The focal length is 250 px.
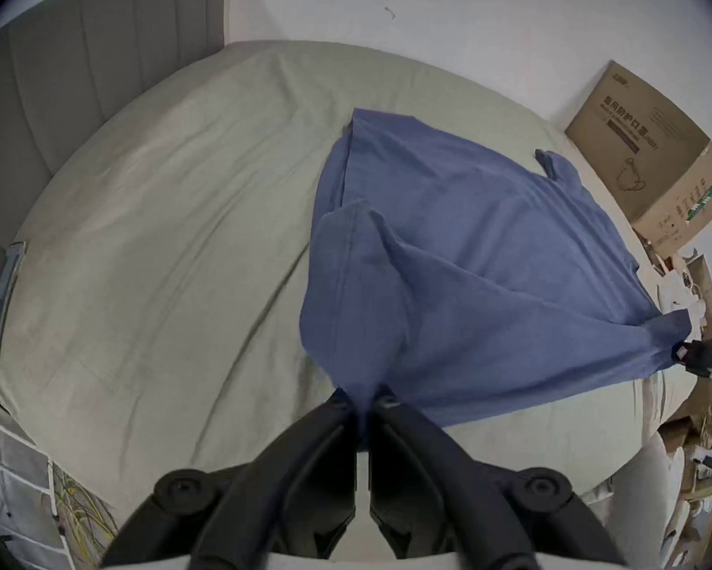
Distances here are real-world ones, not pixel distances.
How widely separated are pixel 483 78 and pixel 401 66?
1.353ft

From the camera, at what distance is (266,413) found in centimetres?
14.5

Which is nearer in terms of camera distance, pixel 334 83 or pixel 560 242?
pixel 560 242

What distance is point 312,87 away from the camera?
36.4 centimetres

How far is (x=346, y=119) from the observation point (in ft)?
1.04

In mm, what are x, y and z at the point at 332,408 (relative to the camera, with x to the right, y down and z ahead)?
(-9, 46, 88)

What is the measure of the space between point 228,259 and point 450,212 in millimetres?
222

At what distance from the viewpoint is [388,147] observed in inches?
11.23

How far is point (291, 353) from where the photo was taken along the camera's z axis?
0.17 meters

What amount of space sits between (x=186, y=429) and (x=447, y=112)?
0.61 meters

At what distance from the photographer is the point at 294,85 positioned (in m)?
0.36

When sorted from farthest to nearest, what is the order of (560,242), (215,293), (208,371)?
(560,242) > (215,293) > (208,371)

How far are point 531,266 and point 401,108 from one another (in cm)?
33.7

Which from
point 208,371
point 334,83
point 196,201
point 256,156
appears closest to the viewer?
point 208,371

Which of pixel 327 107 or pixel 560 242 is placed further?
pixel 327 107

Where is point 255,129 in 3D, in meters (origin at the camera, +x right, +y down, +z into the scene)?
(-0.132, -0.203, 0.274)

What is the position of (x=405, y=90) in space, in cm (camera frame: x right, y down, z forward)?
(10.6, -42.1, 43.5)

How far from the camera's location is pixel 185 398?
0.14 metres

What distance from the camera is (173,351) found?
148mm

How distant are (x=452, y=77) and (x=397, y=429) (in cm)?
97.6

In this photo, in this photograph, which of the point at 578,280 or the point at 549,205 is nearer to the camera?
the point at 578,280

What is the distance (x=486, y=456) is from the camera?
15.7 cm

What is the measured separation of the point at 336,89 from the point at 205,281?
41.3 centimetres
